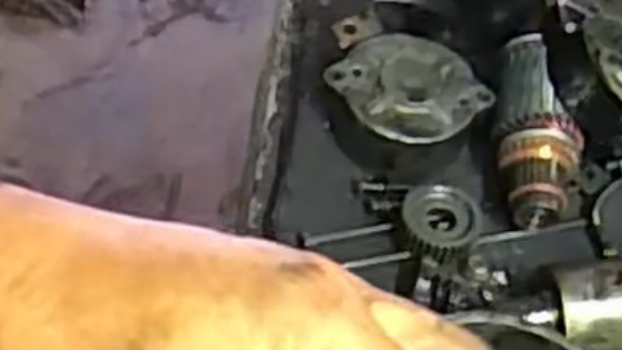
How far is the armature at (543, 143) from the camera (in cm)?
62.0
